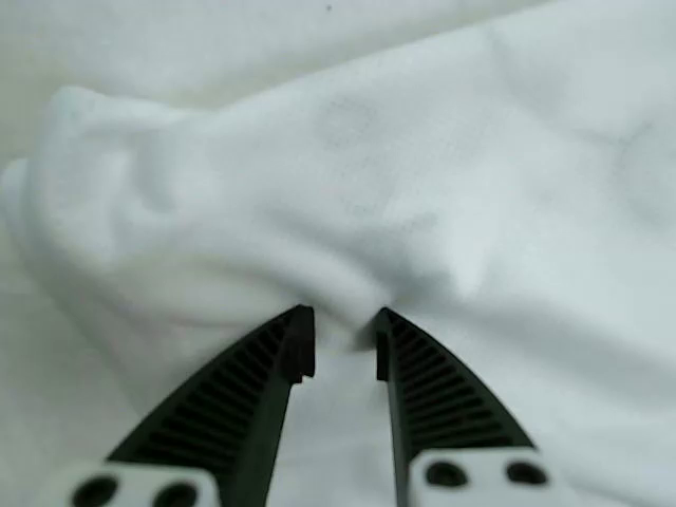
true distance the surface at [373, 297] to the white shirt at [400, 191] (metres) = 0.03
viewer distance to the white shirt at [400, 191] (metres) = 0.12
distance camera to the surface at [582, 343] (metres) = 0.13
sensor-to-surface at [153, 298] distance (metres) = 0.13
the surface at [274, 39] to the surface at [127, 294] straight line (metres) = 0.07
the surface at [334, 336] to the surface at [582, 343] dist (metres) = 0.07
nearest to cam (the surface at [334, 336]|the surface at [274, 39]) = surface at [274, 39]
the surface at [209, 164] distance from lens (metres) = 0.12
